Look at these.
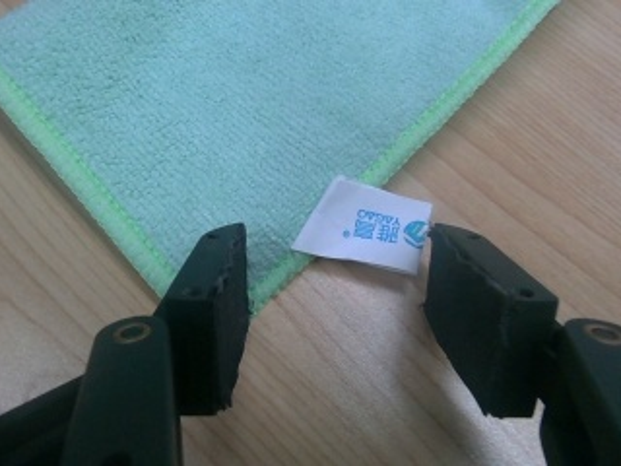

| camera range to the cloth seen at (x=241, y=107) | 13.2 cm. |
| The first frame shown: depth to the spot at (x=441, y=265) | 8.7 cm. |
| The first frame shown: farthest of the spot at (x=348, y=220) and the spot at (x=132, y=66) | The spot at (x=132, y=66). |
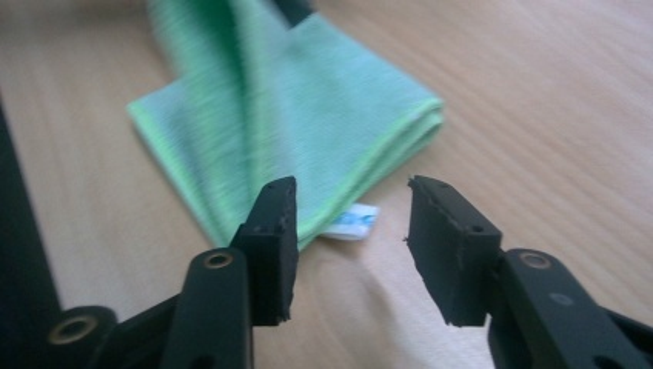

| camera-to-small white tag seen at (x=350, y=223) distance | 15.1 cm. |
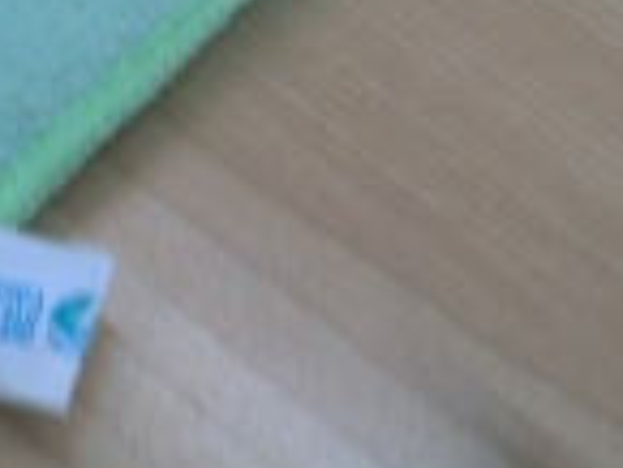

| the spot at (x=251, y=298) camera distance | 12.6 cm. |
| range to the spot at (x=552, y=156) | 14.3 cm. |
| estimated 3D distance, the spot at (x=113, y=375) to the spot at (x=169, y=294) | 1.4 cm. |
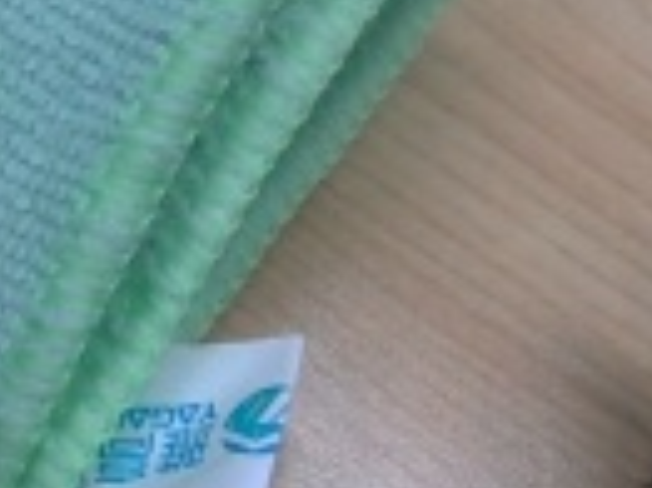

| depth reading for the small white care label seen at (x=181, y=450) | 8.5 cm. |
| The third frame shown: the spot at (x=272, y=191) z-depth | 13.4 cm. |
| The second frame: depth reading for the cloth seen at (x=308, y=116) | 17.3 cm. |
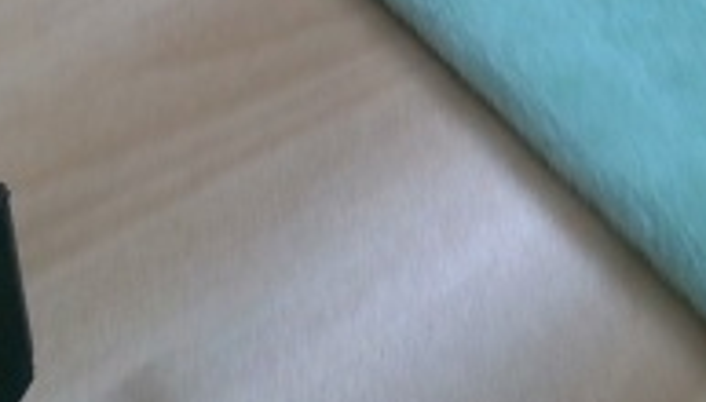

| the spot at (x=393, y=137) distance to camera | 14.3 cm. |
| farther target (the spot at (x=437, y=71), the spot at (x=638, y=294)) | The spot at (x=437, y=71). |
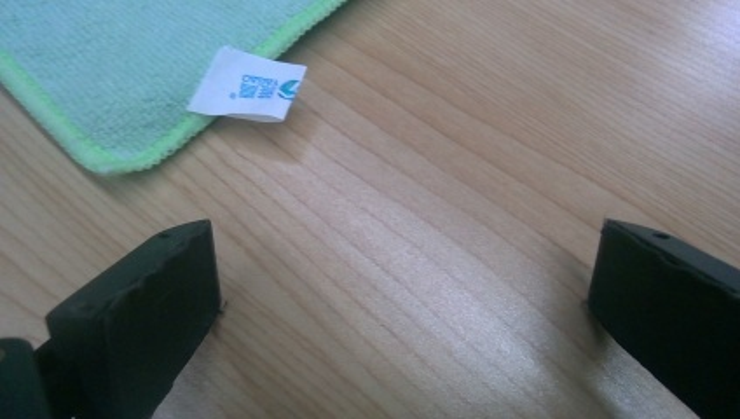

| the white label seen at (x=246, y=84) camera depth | 11.4 cm. |
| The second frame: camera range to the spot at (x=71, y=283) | 14.7 cm. |
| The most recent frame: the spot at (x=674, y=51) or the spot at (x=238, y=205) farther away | The spot at (x=674, y=51). |
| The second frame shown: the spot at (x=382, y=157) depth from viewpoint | 15.5 cm. |
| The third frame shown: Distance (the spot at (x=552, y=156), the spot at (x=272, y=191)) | 4.1 cm. |
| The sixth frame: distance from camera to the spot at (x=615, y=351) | 9.2 cm. |
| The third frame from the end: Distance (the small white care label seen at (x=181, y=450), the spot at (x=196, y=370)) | 0.7 cm. |
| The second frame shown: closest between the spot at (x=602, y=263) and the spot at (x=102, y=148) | The spot at (x=602, y=263). |
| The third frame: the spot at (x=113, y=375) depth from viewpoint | 11.8 cm. |
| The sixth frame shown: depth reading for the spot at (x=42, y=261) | 10.3 cm. |
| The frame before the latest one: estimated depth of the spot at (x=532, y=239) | 13.4 cm. |
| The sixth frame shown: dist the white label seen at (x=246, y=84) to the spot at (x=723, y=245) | 14.2 cm. |
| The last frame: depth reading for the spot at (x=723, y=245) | 10.3 cm. |
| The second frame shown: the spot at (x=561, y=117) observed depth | 18.5 cm. |
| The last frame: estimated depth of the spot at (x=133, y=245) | 10.5 cm. |
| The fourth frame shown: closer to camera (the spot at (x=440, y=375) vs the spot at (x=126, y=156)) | The spot at (x=126, y=156). |
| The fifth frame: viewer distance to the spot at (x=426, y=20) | 15.5 cm. |
